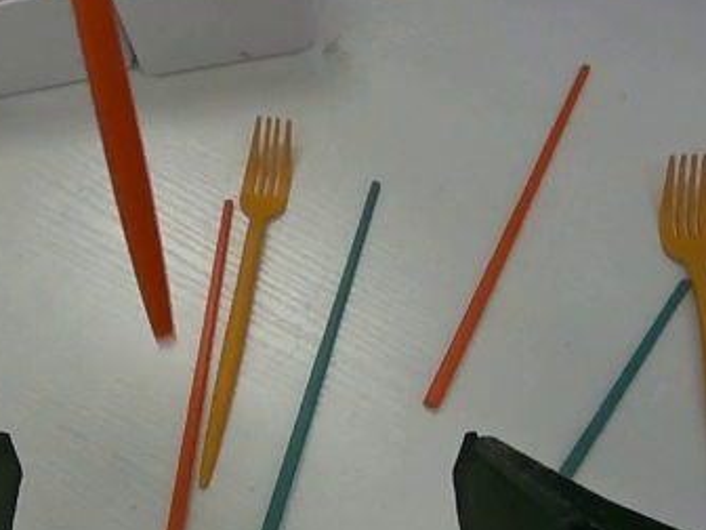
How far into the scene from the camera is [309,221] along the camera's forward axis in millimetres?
401

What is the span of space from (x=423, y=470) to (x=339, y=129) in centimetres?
17.0

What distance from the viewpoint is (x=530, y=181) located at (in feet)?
1.341

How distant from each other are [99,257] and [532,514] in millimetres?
319

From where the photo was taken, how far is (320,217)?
40.2 centimetres

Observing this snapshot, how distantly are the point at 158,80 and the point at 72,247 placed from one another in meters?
0.099

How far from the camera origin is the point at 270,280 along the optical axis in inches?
15.36

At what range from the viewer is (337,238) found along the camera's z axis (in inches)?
15.69

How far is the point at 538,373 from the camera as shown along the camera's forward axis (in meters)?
0.378

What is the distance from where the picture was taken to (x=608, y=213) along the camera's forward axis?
0.406 meters

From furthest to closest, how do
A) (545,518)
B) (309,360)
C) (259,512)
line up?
(309,360) > (259,512) > (545,518)

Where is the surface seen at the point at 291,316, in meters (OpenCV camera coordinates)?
(-0.029, 0.024, 0.384)

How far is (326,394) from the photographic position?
1.220 ft

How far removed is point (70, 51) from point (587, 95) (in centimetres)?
25.2

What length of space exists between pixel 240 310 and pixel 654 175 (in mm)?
203

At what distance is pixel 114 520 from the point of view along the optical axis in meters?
0.349

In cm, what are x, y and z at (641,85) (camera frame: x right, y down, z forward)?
(13.7, -8.5, 42.9)

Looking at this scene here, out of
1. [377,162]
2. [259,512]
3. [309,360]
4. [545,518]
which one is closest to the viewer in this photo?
[545,518]

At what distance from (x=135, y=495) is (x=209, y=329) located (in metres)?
0.082

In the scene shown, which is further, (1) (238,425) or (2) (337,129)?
(2) (337,129)

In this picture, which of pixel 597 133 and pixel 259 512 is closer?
pixel 259 512

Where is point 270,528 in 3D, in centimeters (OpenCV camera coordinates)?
(-3.5, 11.3, 34.8)

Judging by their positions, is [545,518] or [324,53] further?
[324,53]
